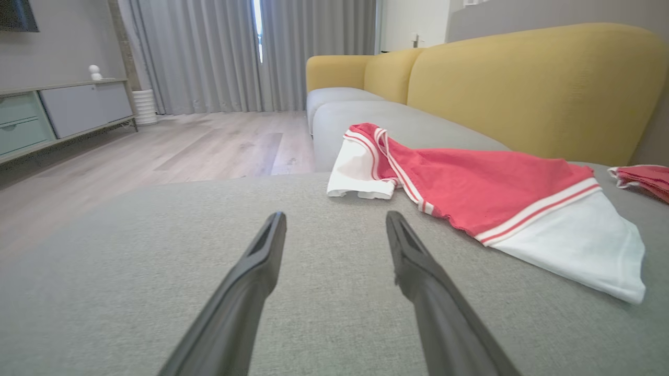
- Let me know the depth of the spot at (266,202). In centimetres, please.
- The range from the camera to the spot at (266,202) is 34.9 centimetres.
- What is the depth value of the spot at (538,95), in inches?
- In camera coordinates, the spot at (538,95) has a depth of 27.2 inches.
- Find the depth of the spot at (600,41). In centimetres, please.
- The spot at (600,41) appears at a camera distance of 56.4 centimetres.
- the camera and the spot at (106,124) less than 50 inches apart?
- no
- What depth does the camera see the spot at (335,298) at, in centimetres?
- Relative to the camera, the spot at (335,298) sits at a depth of 20.7 centimetres.
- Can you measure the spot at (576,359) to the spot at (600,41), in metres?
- The spot at (576,359) and the spot at (600,41) are 0.783 metres apart.
